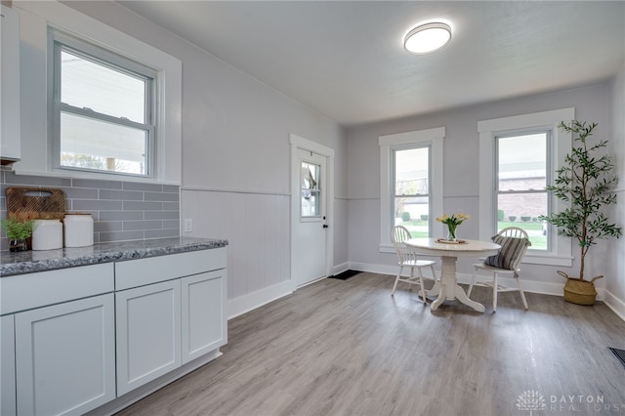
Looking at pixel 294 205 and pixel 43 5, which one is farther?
pixel 294 205

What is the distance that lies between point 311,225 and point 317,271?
788 mm

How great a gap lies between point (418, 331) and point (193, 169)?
8.53 feet

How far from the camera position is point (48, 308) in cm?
125

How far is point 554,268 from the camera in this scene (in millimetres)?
3645

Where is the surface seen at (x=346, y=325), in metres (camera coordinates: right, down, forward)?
(0.33, 1.17, 2.70)

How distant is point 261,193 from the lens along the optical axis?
328 centimetres

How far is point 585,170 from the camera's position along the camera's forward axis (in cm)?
331

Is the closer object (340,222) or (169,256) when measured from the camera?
(169,256)

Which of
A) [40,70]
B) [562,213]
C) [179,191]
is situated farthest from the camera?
[562,213]

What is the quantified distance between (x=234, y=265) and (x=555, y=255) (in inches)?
163

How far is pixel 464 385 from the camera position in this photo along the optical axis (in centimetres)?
178

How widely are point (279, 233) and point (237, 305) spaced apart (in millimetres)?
1031

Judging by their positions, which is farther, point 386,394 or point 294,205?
point 294,205

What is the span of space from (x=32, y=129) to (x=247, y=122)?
182 centimetres

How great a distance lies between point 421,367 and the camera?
6.48ft

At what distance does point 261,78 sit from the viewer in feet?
10.5

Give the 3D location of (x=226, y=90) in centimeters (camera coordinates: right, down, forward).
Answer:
(-91, -124, 287)

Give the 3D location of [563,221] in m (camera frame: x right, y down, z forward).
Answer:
(3.09, 0.16, 3.34)

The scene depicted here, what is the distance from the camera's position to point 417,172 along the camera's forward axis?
15.2 ft

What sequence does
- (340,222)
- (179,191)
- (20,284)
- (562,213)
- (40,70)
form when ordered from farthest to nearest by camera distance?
(340,222) > (562,213) > (179,191) > (40,70) > (20,284)

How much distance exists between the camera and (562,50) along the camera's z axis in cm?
261

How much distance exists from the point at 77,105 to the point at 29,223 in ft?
2.92
